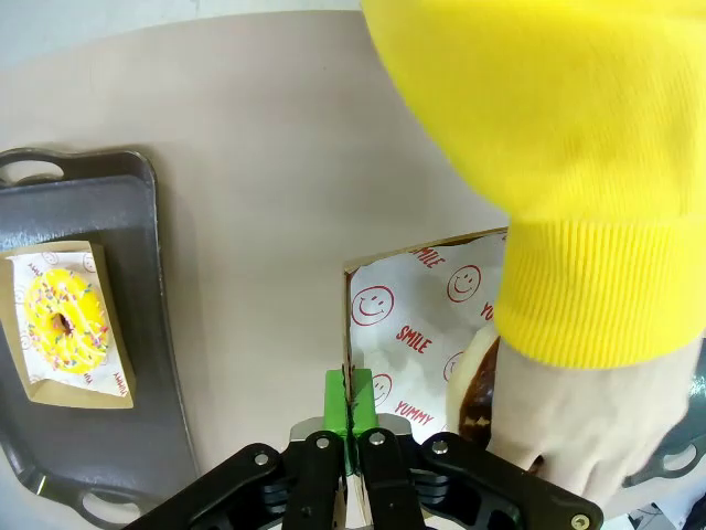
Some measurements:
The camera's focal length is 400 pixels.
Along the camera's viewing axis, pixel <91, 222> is 28.3 cm out.
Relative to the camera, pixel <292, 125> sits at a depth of 27.8 cm.
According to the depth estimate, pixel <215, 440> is 33.9 cm from the camera.
